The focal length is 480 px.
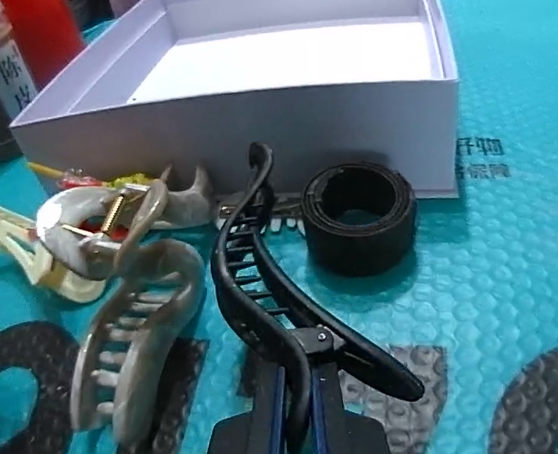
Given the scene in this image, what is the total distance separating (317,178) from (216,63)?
20.2cm

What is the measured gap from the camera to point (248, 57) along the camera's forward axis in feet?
1.129

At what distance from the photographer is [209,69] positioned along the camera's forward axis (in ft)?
1.124

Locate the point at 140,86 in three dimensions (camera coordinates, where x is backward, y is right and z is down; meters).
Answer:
(-0.346, -0.106, -0.107)

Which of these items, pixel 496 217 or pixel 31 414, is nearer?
pixel 31 414

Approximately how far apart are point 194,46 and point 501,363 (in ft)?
1.115

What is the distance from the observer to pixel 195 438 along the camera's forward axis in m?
0.146

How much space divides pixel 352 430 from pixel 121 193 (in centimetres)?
11.5

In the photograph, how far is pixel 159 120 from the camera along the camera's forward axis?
20.5 centimetres

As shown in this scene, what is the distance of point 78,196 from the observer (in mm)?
162

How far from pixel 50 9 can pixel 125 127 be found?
10.49 inches

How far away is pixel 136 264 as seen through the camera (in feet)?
0.515

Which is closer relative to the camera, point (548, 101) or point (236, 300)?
point (236, 300)

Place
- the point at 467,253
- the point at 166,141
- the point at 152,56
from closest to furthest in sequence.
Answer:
the point at 467,253
the point at 166,141
the point at 152,56

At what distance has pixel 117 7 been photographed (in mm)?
482

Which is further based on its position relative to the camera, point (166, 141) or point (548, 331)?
point (166, 141)

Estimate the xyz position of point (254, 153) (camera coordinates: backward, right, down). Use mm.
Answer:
(-184, -10, -28)

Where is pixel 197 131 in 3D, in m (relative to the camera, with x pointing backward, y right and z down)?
(-0.206, -0.036, -0.042)

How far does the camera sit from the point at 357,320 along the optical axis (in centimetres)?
16.8

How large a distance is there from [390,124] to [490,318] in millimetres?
85

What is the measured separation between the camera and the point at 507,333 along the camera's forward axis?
0.151 meters

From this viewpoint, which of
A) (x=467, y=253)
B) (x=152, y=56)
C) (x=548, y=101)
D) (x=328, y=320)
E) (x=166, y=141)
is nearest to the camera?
(x=328, y=320)
